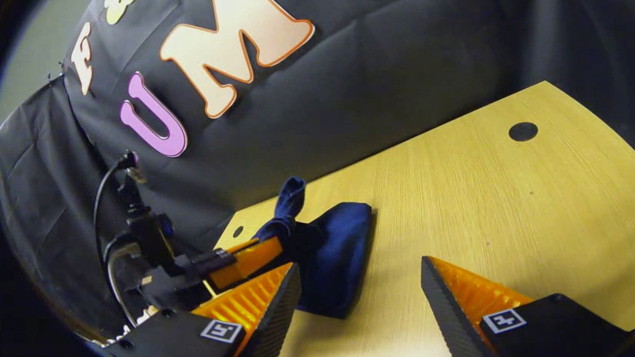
Seen from the camera, of point (211, 211) and point (409, 168) the further one is point (211, 211).
Of point (528, 167) and point (448, 44), the shallower in depth is point (528, 167).
Point (340, 332) has a depth from the camera of thirty centimetres.
The direct distance between point (508, 45) and point (501, 188) works out to thirty-seven centimetres.
